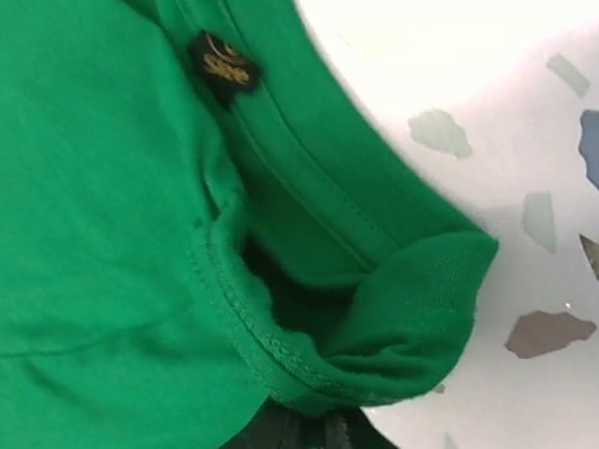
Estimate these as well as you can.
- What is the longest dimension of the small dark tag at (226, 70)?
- about 1.7cm
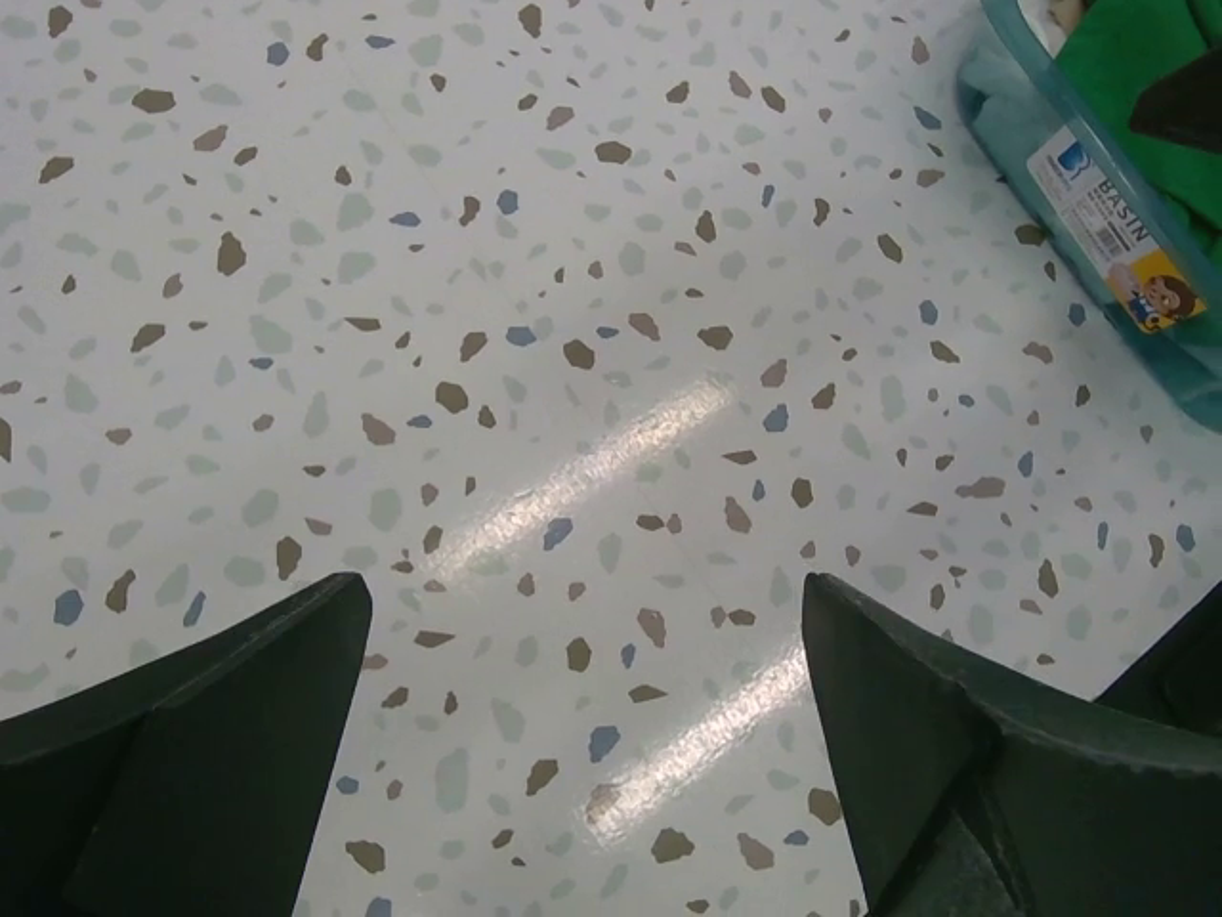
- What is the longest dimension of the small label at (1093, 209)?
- about 12.2cm
